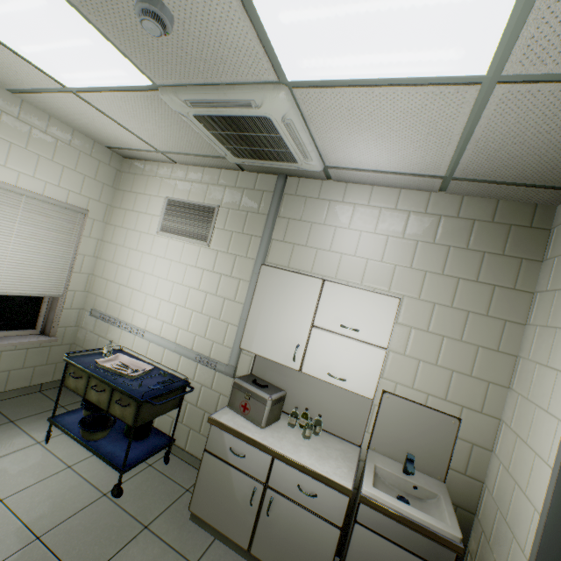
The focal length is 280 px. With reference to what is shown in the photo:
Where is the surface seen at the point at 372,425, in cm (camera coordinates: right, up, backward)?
(80, -127, -246)

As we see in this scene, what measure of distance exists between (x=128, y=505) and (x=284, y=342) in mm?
1938

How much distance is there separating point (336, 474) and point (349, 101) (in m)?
2.45

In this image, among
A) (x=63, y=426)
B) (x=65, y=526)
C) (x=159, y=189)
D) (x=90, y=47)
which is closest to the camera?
(x=90, y=47)

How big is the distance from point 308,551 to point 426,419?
131cm

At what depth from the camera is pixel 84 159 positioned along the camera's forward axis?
3.49 metres

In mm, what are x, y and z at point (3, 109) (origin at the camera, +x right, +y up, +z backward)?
(-2704, 1675, -2742)

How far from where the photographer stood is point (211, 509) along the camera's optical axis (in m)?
2.31

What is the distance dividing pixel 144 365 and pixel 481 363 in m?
3.18

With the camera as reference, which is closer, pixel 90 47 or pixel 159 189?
pixel 90 47

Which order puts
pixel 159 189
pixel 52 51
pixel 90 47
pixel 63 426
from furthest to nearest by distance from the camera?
pixel 159 189 → pixel 63 426 → pixel 52 51 → pixel 90 47

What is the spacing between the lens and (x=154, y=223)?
11.9 feet

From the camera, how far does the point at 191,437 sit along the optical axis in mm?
3111

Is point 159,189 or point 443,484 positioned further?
point 159,189

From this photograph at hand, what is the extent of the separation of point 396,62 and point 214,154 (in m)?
2.08

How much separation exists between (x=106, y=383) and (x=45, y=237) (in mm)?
1970

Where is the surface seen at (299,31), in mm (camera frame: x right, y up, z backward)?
(84, 1108, -1246)

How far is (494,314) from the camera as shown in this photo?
87.4 inches

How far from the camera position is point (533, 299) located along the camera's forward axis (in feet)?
7.01

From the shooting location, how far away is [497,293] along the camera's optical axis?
223 centimetres

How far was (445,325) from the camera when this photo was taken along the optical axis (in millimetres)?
2334

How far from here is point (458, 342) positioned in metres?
2.29

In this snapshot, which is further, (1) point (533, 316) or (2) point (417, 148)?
(1) point (533, 316)
